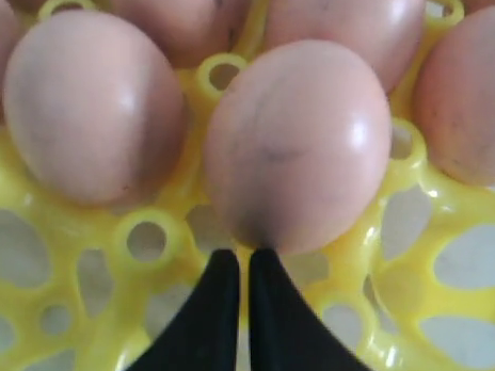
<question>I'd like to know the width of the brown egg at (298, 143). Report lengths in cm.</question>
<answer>About 4.0 cm</answer>
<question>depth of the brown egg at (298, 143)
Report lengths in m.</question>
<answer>About 0.105 m</answer>
